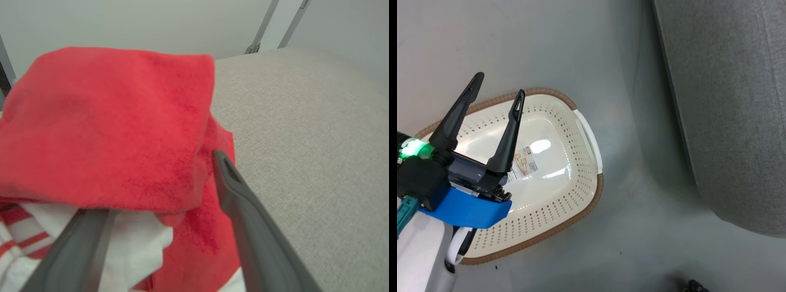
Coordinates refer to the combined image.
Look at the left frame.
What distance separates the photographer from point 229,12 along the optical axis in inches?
30.07

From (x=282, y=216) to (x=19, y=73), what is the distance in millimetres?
585

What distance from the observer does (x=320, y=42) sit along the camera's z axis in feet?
2.801

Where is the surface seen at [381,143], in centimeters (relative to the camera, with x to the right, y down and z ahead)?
(32.3, -0.4, 35.8)

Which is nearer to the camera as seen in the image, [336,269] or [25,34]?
[336,269]

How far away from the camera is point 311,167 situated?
264 mm

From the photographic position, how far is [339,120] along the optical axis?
365 millimetres

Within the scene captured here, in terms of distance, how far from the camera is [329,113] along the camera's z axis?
372mm

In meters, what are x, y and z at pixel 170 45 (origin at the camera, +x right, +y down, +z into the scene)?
(-0.083, -0.350, 0.680)

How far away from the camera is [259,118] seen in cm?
31.0

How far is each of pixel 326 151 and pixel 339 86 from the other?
0.926ft

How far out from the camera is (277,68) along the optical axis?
0.477m

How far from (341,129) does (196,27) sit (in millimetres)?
584

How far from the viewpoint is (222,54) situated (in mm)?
929

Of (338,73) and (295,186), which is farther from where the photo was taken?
(338,73)

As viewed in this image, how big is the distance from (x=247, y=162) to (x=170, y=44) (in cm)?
58.7

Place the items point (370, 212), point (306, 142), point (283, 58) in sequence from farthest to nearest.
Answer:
point (283, 58) → point (306, 142) → point (370, 212)

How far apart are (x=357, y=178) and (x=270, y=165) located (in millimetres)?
127

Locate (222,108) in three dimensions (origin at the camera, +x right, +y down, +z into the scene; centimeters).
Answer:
(4.2, -5.8, 30.9)

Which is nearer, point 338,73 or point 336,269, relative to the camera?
point 336,269

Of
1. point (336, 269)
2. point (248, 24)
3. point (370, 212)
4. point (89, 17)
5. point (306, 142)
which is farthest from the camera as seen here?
point (248, 24)

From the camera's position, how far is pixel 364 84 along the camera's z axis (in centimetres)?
54.3
